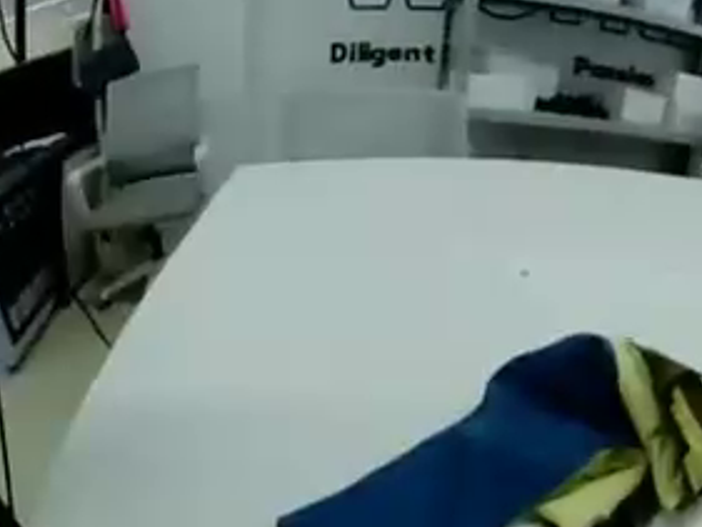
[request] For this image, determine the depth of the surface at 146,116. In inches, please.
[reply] 86.6 inches.
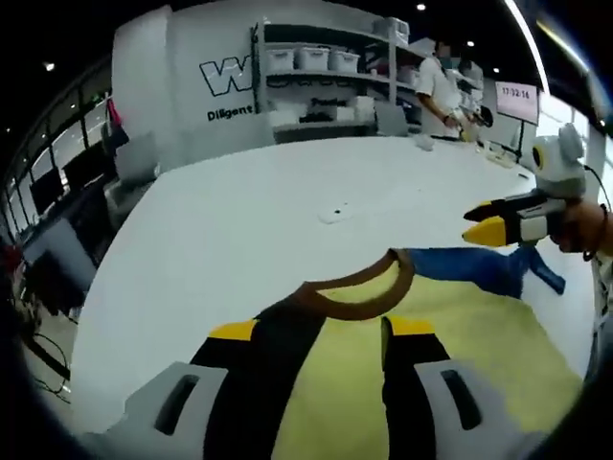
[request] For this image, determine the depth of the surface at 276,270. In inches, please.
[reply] 9.4 inches.
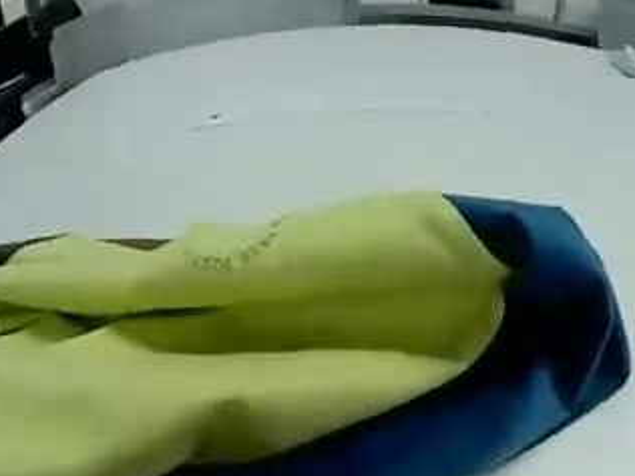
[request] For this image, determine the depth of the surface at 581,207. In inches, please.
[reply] 9.3 inches.
